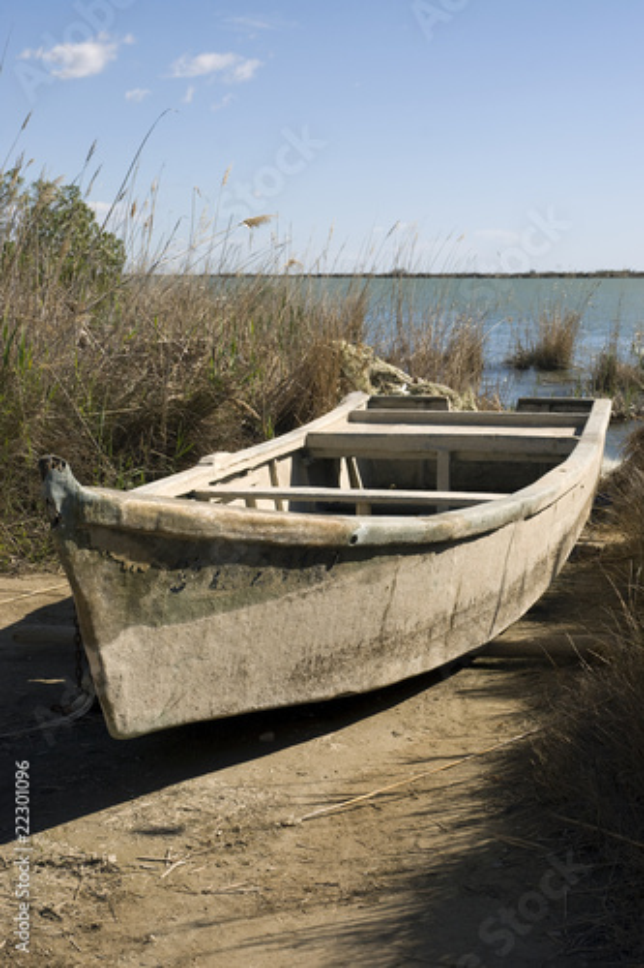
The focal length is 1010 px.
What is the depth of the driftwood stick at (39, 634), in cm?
378.5
